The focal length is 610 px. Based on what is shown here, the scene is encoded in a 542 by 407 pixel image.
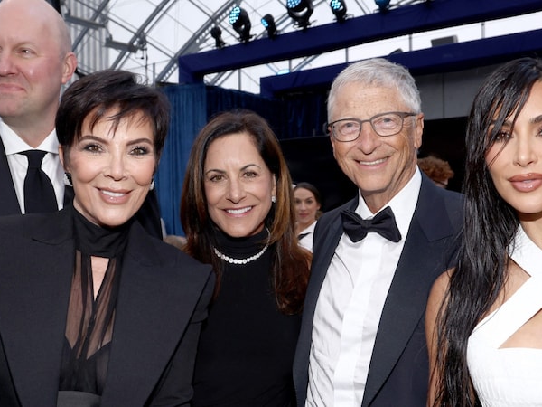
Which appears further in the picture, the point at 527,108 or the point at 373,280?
the point at 373,280

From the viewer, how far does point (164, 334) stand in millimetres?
1723

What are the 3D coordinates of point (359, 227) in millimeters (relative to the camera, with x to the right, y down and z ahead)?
(310, 83, 2109)

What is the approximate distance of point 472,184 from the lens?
174cm

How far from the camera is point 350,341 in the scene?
6.54 feet

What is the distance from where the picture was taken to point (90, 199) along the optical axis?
1754mm

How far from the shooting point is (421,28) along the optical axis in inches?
298

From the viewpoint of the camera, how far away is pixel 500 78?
159cm

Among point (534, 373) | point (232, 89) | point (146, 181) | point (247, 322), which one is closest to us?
point (534, 373)

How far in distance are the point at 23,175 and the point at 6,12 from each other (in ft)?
1.96

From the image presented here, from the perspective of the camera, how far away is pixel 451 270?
1825mm

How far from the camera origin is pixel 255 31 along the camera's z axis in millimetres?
17347

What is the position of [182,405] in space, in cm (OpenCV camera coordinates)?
(-25, 58, 176)

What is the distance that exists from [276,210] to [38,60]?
1.04 meters

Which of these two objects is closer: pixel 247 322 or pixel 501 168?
pixel 501 168

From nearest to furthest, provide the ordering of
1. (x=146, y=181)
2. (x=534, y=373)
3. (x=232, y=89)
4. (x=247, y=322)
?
(x=534, y=373) < (x=146, y=181) < (x=247, y=322) < (x=232, y=89)

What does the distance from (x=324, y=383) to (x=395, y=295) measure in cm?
41

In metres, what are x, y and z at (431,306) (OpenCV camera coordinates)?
(0.48, 0.31, 1.82)

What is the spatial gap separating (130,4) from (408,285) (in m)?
15.2

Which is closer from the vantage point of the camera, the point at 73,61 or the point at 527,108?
the point at 527,108

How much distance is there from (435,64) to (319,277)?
7.54 metres

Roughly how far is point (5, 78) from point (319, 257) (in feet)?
4.18

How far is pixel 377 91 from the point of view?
7.06 feet
